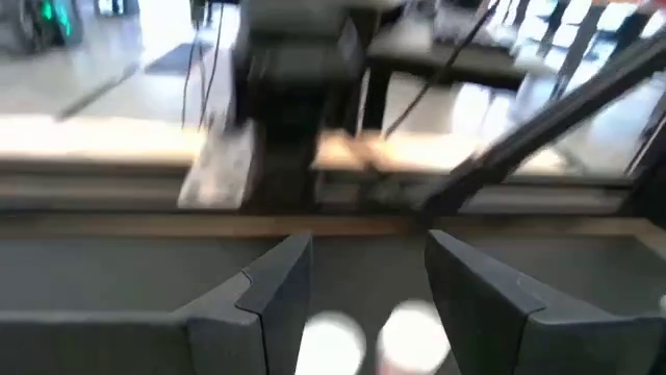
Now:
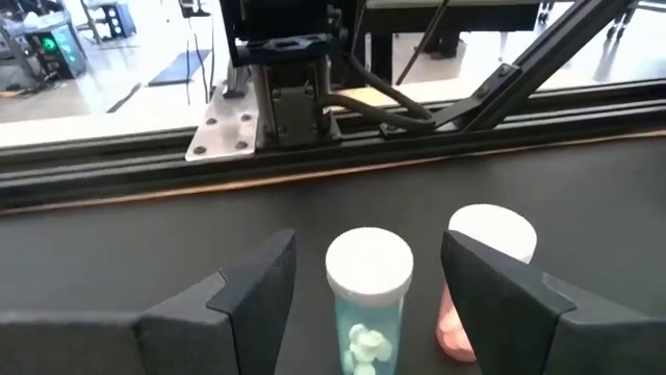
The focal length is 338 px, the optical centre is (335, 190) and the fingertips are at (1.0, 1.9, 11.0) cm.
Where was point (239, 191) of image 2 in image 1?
[222, 241]
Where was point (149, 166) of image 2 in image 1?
[140, 200]
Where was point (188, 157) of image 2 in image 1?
[180, 203]
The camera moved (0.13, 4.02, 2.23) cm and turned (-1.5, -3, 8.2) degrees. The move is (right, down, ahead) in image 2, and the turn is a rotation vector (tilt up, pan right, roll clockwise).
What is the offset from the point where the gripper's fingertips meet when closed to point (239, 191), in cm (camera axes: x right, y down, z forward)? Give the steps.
In image 1: (222, 241)
Lens distortion: small
With the camera's turn undone = (222, 241) rotated by (1.5, 3, -8.2) degrees = (249, 245)
Disparity in y = 245 − 191 = 54 px
Pixels from centre = 245 − 190 = 55 px
Depth = (focal length × move down − pixels from centre × move ahead) / disparity = (338 × 4.02 − 55 × 2.23) / 54 = (1358.76 − 122.65) / 54 = 1236.11 / 54 = 22.9 cm
Right of the camera = (x − centre x) × depth / focal length = (239 − 335) × 22.9 / 338 = -6.5 cm
Down from the camera = (y − centre y) × depth / focal length = (191 − 190) × 22.9 / 338 = 0.1 cm
From the fingertips = (right, down, depth) − fingertips = (-6.5, 0.1, 22.9) − (1.0, 1.9, 11.0) = (-7.5, -1.8, 11.9) cm
Between the fingers? no
